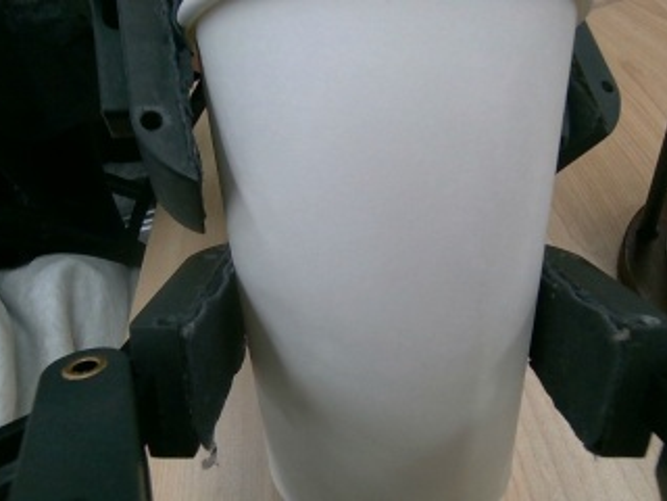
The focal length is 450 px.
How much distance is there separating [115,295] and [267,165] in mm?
261

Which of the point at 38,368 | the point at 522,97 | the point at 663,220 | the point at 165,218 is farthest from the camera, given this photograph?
the point at 165,218

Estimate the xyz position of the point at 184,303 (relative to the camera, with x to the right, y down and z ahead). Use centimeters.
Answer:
(-2.3, 0.8, 7.0)

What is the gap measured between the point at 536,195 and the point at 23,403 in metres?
0.24

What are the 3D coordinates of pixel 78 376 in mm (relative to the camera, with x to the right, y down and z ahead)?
(-35, 17, 63)

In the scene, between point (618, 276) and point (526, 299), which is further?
point (618, 276)

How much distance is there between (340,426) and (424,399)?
0.051 ft

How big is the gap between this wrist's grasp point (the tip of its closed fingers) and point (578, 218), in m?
0.17

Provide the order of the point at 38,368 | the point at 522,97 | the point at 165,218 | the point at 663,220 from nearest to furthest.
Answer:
the point at 522,97 → the point at 663,220 → the point at 38,368 → the point at 165,218

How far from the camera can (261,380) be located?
89 mm

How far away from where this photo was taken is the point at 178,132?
3.44 inches

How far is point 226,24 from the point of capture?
0.06 meters

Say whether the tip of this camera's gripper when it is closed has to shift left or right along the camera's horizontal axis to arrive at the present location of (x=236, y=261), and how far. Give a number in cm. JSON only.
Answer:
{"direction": "left", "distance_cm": 2.8}

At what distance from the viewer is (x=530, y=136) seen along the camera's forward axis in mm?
63

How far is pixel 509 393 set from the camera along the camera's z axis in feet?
0.27

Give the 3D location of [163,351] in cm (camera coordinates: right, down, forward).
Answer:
(-2.4, 1.4, 6.4)

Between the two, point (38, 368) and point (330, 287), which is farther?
point (38, 368)

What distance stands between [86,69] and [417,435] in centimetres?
24.1

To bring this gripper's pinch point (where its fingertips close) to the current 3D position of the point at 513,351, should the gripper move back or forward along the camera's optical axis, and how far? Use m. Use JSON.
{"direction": "back", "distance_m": 0.036}

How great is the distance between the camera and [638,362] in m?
0.06

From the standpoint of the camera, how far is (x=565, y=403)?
0.250 ft

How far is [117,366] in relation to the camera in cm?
6.4

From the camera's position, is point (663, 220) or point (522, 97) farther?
point (663, 220)

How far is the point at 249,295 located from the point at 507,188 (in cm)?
4.6

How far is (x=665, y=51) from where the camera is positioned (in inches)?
12.01

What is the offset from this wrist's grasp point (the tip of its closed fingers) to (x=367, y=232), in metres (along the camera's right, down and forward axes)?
(-0.006, -0.009, -0.049)

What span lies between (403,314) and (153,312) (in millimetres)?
37
